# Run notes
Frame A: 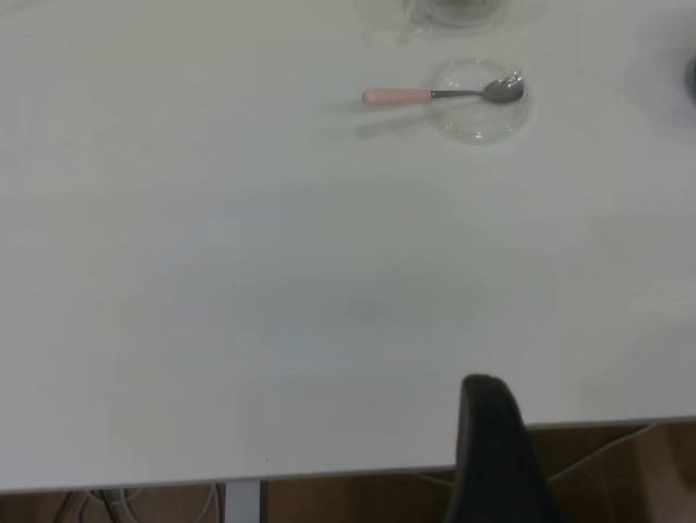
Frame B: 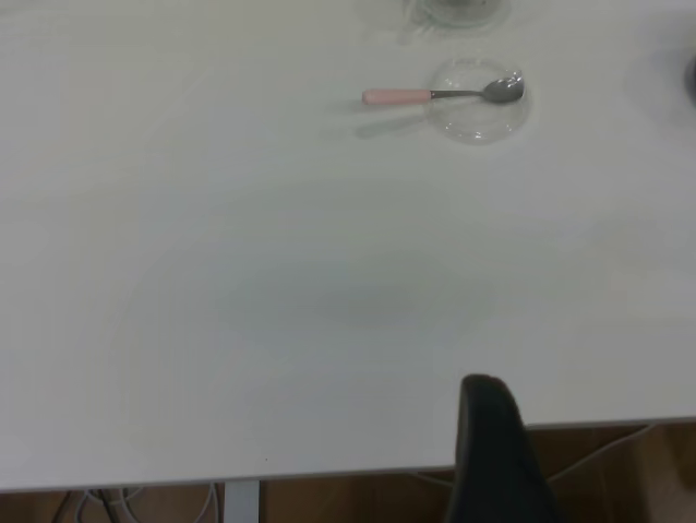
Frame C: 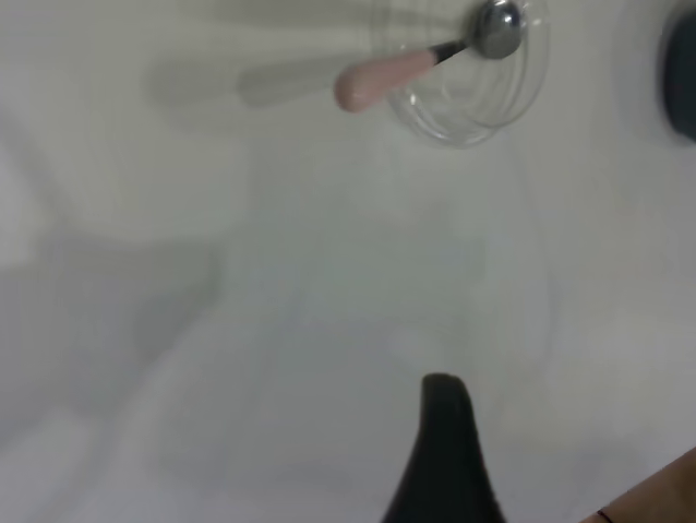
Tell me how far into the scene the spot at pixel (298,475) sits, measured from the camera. Around 270 mm.
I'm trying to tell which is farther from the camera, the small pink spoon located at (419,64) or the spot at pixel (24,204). The more distant is the small pink spoon located at (419,64).
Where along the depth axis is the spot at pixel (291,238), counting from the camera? About 255 mm.
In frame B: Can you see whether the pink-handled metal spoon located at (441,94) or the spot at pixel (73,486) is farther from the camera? That would be the pink-handled metal spoon located at (441,94).
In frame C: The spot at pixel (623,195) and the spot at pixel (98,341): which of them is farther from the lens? The more distant is the spot at pixel (623,195).
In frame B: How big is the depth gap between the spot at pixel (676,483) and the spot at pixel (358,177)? Close to 600 mm.
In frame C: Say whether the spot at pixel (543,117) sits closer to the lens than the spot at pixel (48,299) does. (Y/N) N
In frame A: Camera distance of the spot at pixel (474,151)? Close to 549 mm.
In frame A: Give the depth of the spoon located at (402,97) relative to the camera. 566 mm.
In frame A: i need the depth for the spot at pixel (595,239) Around 510 mm.
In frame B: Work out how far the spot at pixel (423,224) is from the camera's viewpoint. 521 mm from the camera.
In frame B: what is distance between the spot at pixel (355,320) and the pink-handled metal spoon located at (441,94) Roughly 218 mm in a straight line.
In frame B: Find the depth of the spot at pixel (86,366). Roughly 477 mm from the viewpoint.
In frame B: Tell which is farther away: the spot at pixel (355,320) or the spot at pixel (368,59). Probably the spot at pixel (368,59).
